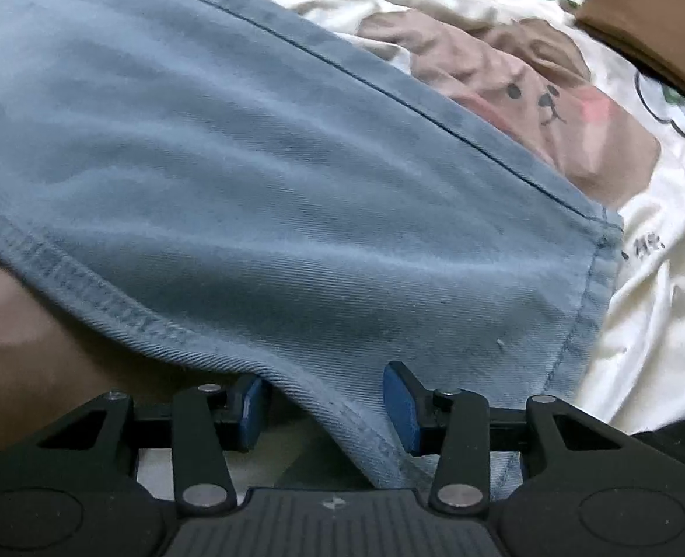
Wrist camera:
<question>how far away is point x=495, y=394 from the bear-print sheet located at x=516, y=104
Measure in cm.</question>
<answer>Approximately 17 cm</answer>
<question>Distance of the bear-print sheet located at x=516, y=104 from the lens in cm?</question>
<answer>Approximately 23 cm</answer>
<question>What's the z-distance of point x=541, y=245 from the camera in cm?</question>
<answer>Approximately 20 cm</answer>
